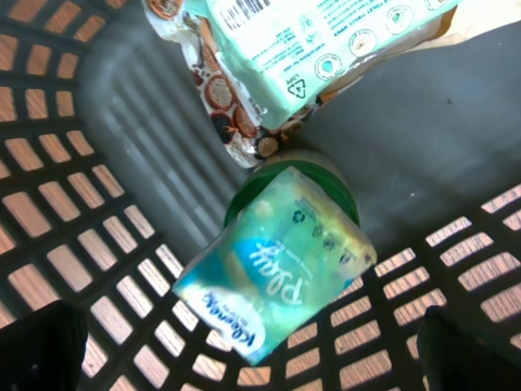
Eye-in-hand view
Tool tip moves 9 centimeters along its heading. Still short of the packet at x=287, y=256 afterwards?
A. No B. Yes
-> A. No
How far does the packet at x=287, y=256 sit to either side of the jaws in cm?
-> right: 1.6 centimeters
